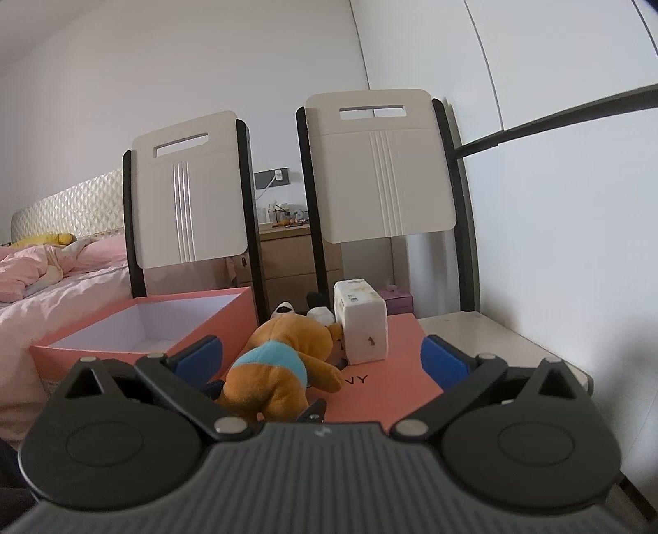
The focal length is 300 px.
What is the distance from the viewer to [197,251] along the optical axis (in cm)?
64.8

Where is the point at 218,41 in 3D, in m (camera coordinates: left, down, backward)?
(0.582, -1.295, -1.347)

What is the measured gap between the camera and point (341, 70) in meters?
1.385

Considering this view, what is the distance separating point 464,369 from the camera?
90mm

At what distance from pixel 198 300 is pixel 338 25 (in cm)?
163.1

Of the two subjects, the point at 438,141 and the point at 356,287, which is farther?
the point at 438,141

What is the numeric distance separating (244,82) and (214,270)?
3.324 ft

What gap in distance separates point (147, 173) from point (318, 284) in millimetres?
490

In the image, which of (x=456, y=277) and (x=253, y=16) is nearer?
(x=456, y=277)

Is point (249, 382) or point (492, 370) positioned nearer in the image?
point (492, 370)

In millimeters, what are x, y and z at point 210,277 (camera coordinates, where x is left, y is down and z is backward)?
(421, 43, -1140)

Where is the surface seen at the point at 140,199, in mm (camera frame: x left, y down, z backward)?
(434, -161, -642)

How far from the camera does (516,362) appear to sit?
36.7 centimetres

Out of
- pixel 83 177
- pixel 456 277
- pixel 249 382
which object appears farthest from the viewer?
pixel 83 177

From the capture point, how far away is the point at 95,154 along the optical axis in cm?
143.0

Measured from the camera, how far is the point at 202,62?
136.8 centimetres

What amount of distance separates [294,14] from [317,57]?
1.176 feet

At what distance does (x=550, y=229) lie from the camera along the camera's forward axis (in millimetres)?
356

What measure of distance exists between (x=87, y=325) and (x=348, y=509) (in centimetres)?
61.8

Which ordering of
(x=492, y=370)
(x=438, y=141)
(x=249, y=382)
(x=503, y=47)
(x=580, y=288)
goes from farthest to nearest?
(x=438, y=141) → (x=503, y=47) → (x=580, y=288) → (x=249, y=382) → (x=492, y=370)

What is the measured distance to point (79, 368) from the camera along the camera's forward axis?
6.7cm

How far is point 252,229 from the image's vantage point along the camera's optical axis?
25.12 inches

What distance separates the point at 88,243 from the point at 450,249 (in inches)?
58.00
